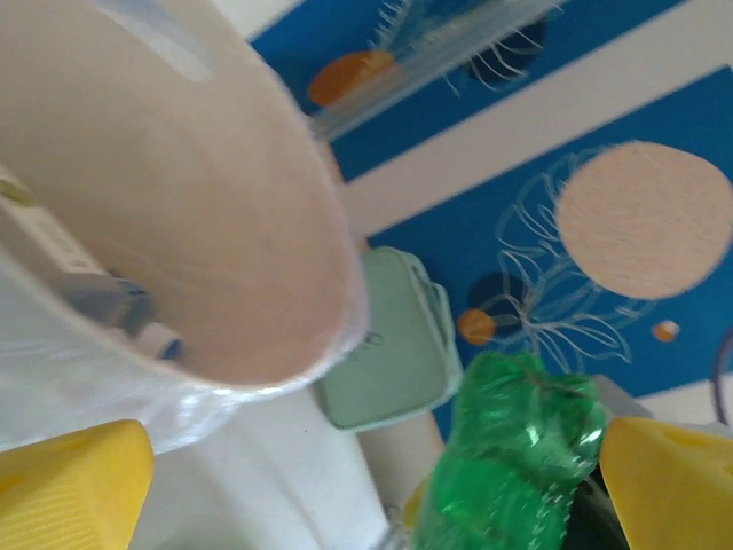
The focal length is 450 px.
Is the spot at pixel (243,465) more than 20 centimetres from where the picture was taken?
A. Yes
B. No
A. Yes
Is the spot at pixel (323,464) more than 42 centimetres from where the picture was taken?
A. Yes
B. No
A. Yes
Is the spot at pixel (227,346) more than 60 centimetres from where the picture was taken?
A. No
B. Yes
A. No
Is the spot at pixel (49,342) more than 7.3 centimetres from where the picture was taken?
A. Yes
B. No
A. Yes
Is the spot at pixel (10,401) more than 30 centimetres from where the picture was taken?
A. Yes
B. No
B. No
